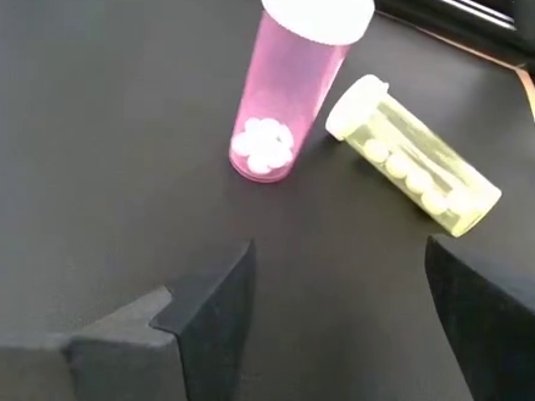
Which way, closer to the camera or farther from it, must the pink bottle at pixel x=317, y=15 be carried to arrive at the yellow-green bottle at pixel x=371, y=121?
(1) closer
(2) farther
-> (2)
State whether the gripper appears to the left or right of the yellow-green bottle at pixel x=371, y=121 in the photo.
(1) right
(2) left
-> (2)
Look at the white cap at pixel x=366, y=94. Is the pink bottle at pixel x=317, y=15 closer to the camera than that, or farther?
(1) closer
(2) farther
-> (1)
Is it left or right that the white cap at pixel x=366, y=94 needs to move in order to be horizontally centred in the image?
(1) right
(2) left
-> (2)
